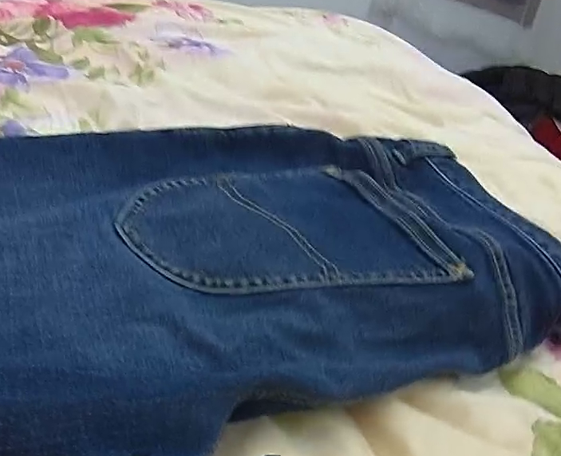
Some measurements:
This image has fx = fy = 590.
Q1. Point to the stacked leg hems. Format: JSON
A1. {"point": null}

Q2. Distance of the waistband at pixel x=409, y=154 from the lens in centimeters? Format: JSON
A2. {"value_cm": 42.7}

